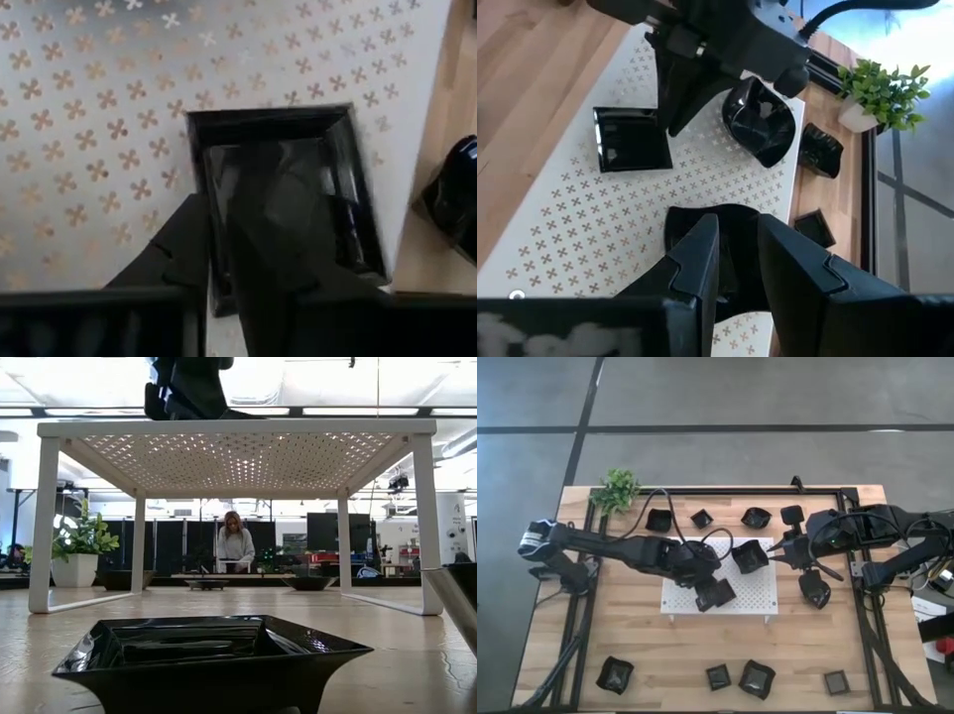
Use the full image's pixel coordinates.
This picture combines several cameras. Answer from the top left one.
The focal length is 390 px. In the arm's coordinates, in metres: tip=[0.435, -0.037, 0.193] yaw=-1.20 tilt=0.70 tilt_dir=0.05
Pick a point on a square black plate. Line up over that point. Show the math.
Square black plate: pixel (286, 209)
Where the gripper would land: (198, 223)
Gap right in the image: about 0.029 m
Gap up in the image: about 0.005 m
Image right, in the arm's axes = (cos(yaw), sin(yaw)) = (cos(-1.20), sin(-1.20)) = (0.362, -0.932)
Image up, in the arm's axes = (-sin(yaw), cos(yaw)) = (0.932, 0.362)
Move = gap right * image right + gap up * image up = 0.029 * (0.362, -0.932) + 0.005 * (0.932, 0.362) = (0.015, -0.025) m
New position = tip + move = (0.435, -0.037) + (0.015, -0.025) = (0.450, -0.062) m
Length of the move = sqrt(0.015^2 + (-0.025)^2) = 0.029 m
Lined up already (within 0.02 m)? 0.029 >= 0.02, so no
